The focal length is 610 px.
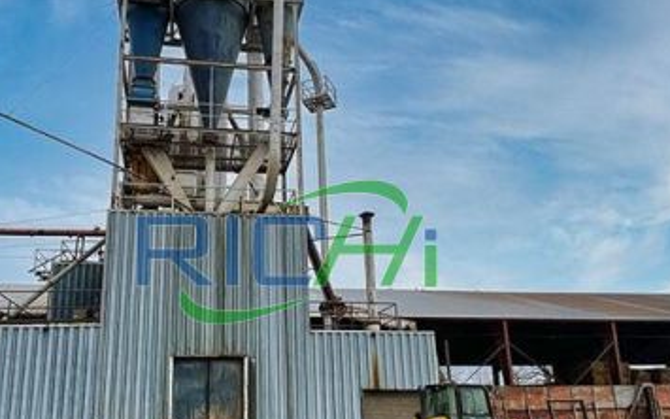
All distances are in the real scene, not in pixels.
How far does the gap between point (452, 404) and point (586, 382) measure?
22152 millimetres

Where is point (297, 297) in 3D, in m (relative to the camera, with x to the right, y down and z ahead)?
(-1.22, 2.68, 18.06)

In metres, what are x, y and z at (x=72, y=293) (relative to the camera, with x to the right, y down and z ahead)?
(-9.38, 3.01, 20.70)

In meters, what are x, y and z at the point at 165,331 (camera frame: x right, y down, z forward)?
(-4.88, 3.48, 16.66)

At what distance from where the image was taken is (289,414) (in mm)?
16793

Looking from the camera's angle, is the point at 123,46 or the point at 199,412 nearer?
the point at 199,412

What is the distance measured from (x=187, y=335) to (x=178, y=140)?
7.16 m

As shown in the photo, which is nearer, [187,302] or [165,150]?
[187,302]

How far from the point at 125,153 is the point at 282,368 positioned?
9.60 meters

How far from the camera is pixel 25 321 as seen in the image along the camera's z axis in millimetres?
18256

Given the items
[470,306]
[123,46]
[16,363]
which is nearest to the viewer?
[16,363]

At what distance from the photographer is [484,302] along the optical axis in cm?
2961

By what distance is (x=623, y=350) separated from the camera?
115ft

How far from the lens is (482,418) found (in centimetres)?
1329

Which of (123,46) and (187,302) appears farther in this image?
(123,46)

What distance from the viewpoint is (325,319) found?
20.7m

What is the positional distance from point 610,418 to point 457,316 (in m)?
6.88

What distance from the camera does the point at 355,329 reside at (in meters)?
20.2

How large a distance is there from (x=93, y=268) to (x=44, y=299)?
4153 mm

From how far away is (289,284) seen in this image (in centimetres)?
1813

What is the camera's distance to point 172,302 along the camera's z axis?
55.7 feet

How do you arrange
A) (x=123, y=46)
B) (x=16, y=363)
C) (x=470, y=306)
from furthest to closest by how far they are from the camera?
(x=470, y=306), (x=123, y=46), (x=16, y=363)

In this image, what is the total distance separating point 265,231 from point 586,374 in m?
20.9
